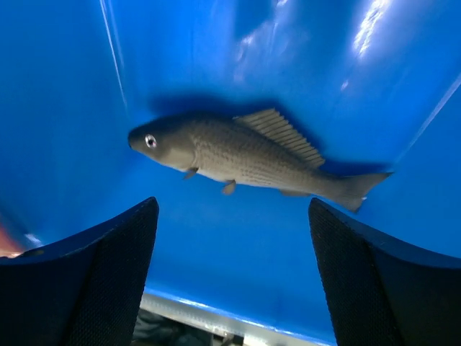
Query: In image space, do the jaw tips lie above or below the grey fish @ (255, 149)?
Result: below
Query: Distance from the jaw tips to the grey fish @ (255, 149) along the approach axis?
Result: 6.8 cm
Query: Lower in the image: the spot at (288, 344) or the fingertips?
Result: the spot at (288, 344)
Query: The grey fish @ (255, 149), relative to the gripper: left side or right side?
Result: right
